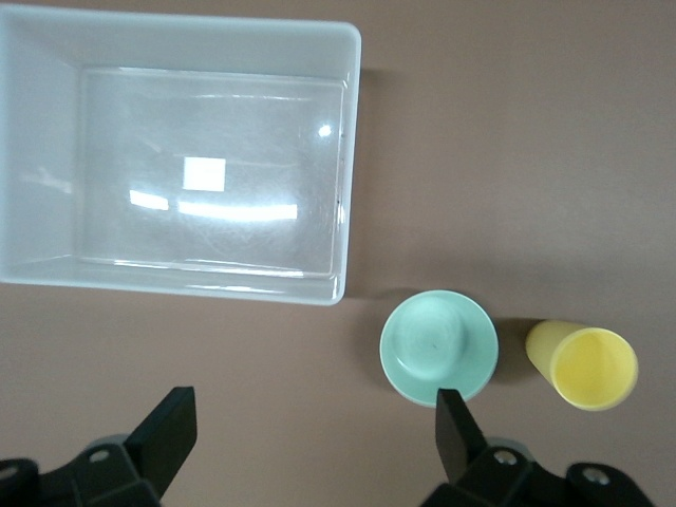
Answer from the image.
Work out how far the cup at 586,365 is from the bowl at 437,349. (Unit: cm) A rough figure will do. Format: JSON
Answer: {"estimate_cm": 15}
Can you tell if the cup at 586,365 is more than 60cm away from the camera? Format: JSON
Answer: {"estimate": false}
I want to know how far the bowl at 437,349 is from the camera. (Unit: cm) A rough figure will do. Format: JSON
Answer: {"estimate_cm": 46}
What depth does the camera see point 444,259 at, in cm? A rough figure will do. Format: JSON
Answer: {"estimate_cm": 45}
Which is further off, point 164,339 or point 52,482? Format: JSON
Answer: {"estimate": "point 164,339"}
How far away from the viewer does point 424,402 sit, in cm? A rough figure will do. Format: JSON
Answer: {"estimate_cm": 42}
